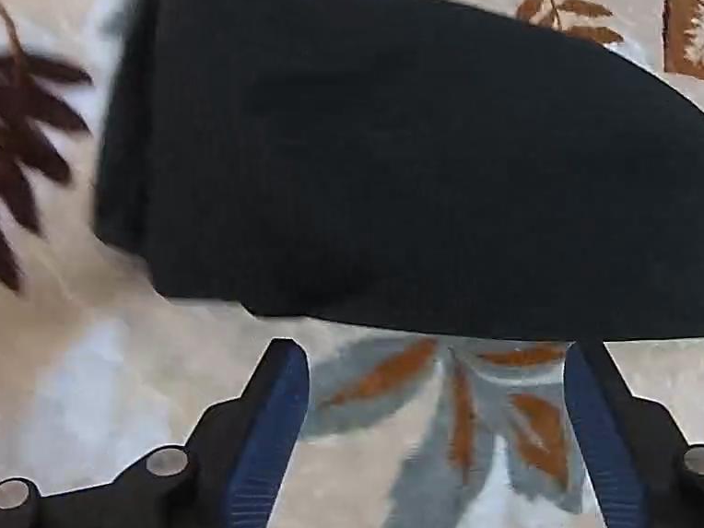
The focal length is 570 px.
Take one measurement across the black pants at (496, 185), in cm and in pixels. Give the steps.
True size ≈ 13.2 cm
Edge pixels: (478, 338), (516, 21)
Size in the image = √((516 - 478)² + (338 - 21)²) = 319 px
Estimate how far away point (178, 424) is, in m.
0.16
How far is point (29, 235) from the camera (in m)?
0.14
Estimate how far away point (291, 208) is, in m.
0.17
